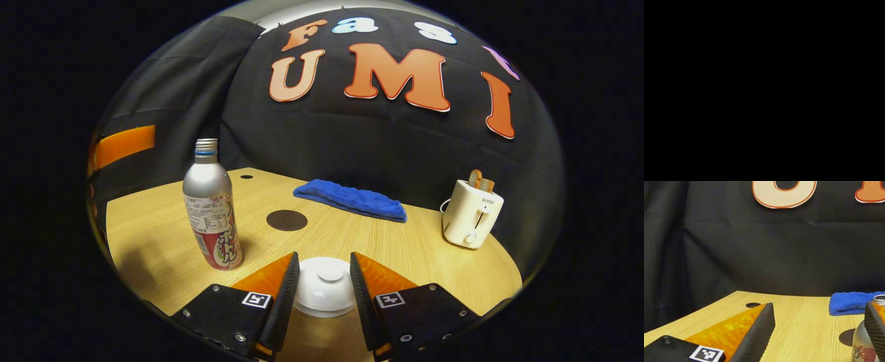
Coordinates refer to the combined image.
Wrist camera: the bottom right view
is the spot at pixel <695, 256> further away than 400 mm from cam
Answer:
yes
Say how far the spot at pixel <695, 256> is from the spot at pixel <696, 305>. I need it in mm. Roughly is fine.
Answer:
286
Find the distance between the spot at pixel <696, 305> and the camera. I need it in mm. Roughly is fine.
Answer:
934
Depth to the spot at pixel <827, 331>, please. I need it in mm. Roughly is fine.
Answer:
464
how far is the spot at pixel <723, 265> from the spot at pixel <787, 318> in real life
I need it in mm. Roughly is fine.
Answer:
395
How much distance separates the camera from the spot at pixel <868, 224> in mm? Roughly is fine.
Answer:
559
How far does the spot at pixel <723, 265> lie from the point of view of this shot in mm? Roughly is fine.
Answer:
819
